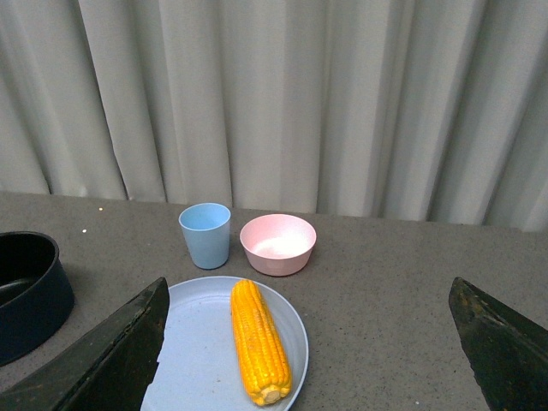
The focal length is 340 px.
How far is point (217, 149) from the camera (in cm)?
63.9
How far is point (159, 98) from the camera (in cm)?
62.1
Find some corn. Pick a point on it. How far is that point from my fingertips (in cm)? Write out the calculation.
Where the fingertips would meet: pixel (301, 286), depth: about 10.0 cm
Corn: pixel (259, 351), depth: about 34.9 cm
Forward = object depth - fingertip depth = 34.9 - 10.0 = 24.9 cm
Right of the fingertips: about -2.3 cm
Down from the fingertips: about 12.3 cm
Distance = sqrt(forward^2 + right^2 + down^2) = sqrt(24.9^2 + (-2.3)^2 + 12.3^2) = 27.9 cm
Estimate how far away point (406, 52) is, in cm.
55.5
